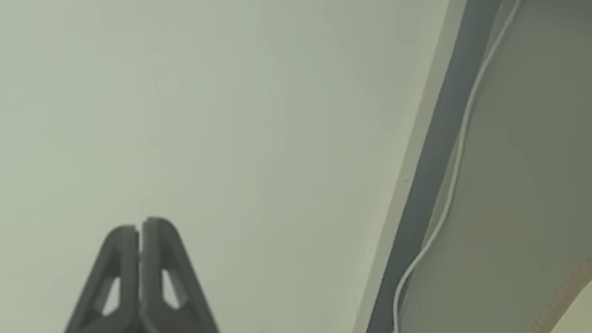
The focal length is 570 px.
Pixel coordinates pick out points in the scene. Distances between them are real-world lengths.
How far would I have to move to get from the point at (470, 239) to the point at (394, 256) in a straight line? 12.8 centimetres
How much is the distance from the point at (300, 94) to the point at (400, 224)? 26.6 centimetres
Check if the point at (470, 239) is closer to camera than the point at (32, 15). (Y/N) N
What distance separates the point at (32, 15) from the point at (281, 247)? 46.9 centimetres
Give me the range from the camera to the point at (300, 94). 74.4 centimetres
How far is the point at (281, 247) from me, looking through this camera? 84.0 centimetres
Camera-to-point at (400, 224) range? 88.5 centimetres
